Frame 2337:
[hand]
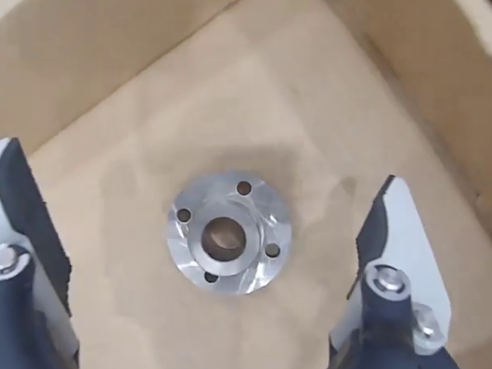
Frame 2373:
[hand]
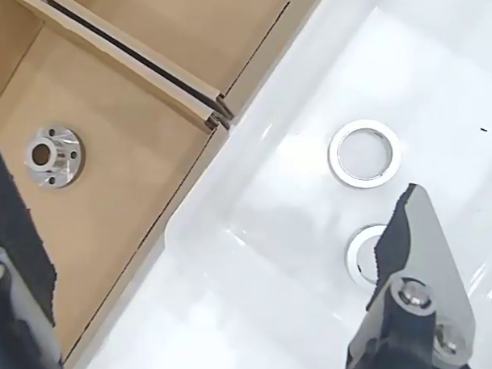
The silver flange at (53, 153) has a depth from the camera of 32 cm.
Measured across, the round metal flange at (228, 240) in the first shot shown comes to 6 cm.
